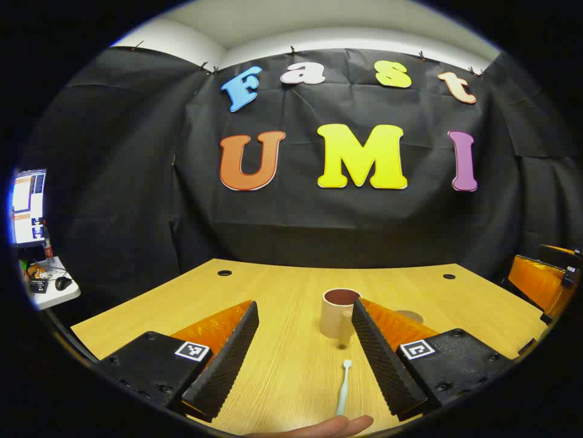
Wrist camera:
The camera is separated from the counter at <285, 286> by 53.5 centimeters.
In camera coordinates, point <356, 316> has a depth of 12.5 centimeters.
Point <235, 244> has a depth from the camera of 75.5 centimeters.
Relative to the camera, point <421, 151> sits at a depth of 58.3 centimeters.
Looking through the camera, point <391, 119> is about 61.3 centimeters away.
Measured from the camera, point <305, 140> is 72.3 centimeters away.
Of point <364, 125> and point <175, 313>, the more remote from the camera is point <364, 125>.
From the counter at <285, 286> to point <391, 119> it is 80.1 centimeters.
